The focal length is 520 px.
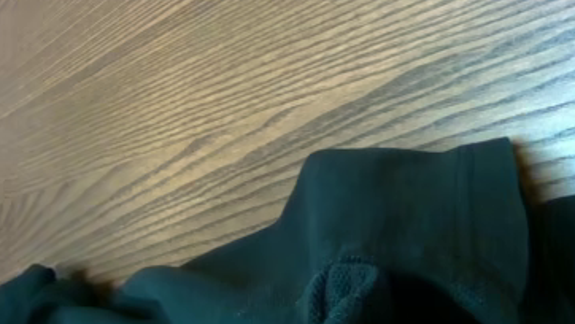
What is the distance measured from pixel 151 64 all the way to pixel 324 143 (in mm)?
174

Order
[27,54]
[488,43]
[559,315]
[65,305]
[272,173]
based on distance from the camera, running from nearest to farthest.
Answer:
[559,315] < [488,43] < [272,173] < [65,305] < [27,54]

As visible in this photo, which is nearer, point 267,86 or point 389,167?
point 389,167

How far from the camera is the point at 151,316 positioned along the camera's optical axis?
33.2 centimetres

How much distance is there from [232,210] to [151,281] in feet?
0.228

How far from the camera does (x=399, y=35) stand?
0.249 metres

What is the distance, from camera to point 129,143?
39.9cm

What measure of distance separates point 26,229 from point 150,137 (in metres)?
0.217

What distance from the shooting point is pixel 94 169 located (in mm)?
431

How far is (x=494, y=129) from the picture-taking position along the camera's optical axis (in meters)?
0.215

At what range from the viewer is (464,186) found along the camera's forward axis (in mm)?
202

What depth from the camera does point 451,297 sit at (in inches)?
6.92

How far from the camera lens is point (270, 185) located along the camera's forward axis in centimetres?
29.9

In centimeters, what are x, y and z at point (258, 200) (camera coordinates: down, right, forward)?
(2.3, -1.7, 30.5)

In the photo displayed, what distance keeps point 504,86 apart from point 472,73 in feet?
0.051

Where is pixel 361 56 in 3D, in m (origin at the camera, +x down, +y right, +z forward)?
(-0.054, 0.038, 0.263)

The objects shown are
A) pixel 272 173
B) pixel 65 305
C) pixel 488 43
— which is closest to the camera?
pixel 488 43

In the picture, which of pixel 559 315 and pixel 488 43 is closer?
pixel 559 315

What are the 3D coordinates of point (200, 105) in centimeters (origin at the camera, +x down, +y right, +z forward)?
(-3.7, -5.6, 34.6)

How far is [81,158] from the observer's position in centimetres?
44.6

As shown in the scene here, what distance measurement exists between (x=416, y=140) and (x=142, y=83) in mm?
233

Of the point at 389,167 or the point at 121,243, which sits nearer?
the point at 389,167

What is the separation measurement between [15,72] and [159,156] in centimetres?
27.2
